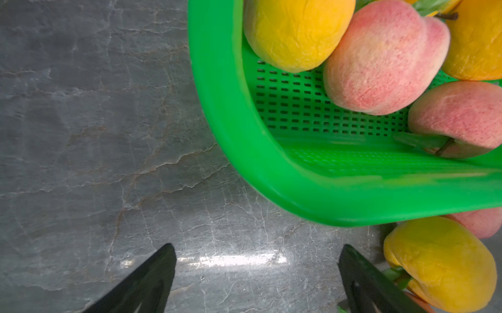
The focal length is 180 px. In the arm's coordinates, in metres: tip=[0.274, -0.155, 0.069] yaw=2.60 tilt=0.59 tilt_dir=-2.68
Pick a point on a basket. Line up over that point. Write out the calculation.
Basket: at (278, 119)
Spot straight below the gripper: (232, 219)
Error right in the image ≈ 0.041 m
Error up in the image ≈ 0.082 m
Image right, in the arm's axes = (cos(yaw), sin(yaw)) = (cos(2.60), sin(2.60)) = (-0.857, 0.516)
Image up, in the arm's axes = (-sin(yaw), cos(yaw)) = (-0.516, -0.857)
Move = error right × image right + error up × image up = 0.041 × (-0.857, 0.516) + 0.082 × (-0.516, -0.857) = (-0.077, -0.049) m
Goal = tip + move = (0.274, -0.155) + (-0.077, -0.049) = (0.197, -0.204) m
Distance to move = √((-0.077)² + (-0.049)²) = 0.091 m
Lined up before moving (within 0.02 m)? 0.091 ≥ 0.02, so no
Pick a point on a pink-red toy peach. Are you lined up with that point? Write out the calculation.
Pink-red toy peach: at (382, 65)
Spot straight below the gripper: (232, 219)
Error right in the image ≈ 0.083 m
Error up in the image ≈ 0.104 m
Image right, in the arm's axes = (cos(yaw), sin(yaw)) = (cos(2.60), sin(2.60)) = (-0.857, 0.516)
Image up, in the arm's axes = (-sin(yaw), cos(yaw)) = (-0.516, -0.857)
Move = error right × image right + error up × image up = 0.083 × (-0.857, 0.516) + 0.104 × (-0.516, -0.857) = (-0.125, -0.046) m
Goal = tip + move = (0.274, -0.155) + (-0.125, -0.046) = (0.149, -0.201) m
Distance to move = √((-0.125)² + (-0.046)²) = 0.133 m
Lined up (within 0.02 m)? 0.133 ≥ 0.02, so no
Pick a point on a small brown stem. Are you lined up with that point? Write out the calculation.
Small brown stem: at (450, 141)
Spot straight below the gripper: (232, 219)
Error right in the image ≈ 0.205 m
Error up in the image ≈ 0.063 m
Image right, in the arm's axes = (cos(yaw), sin(yaw)) = (cos(2.60), sin(2.60)) = (-0.857, 0.516)
Image up, in the arm's axes = (-sin(yaw), cos(yaw)) = (-0.516, -0.857)
Move = error right × image right + error up × image up = 0.205 × (-0.857, 0.516) + 0.063 × (-0.516, -0.857) = (-0.208, 0.052) m
Goal = tip + move = (0.274, -0.155) + (-0.208, 0.052) = (0.066, -0.103) m
Distance to move = √((-0.208)² + 0.052²) = 0.214 m
Lined up (within 0.02 m)? 0.214 ≥ 0.02, so no
